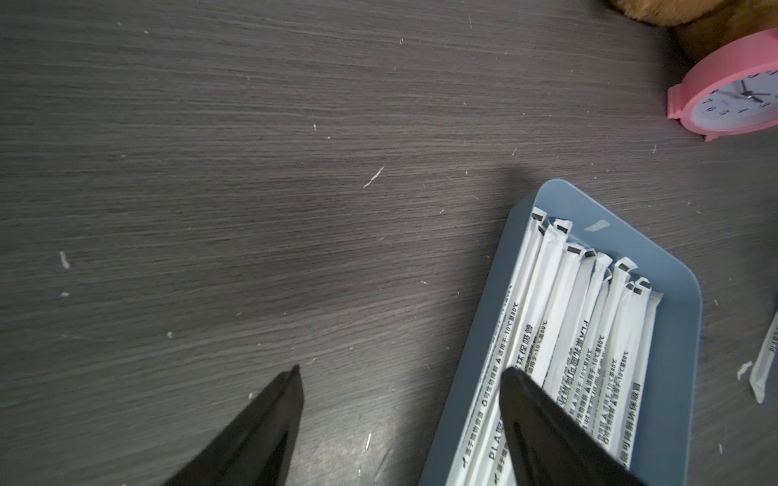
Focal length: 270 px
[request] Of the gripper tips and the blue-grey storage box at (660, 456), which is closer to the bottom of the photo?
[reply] The blue-grey storage box at (660, 456).
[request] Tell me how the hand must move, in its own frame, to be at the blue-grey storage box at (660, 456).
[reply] Right by 20.8 cm, then down by 15.2 cm, then forward by 5.3 cm.
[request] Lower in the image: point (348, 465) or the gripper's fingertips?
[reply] Point (348, 465).
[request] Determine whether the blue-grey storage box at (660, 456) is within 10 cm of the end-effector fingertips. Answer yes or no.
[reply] No.
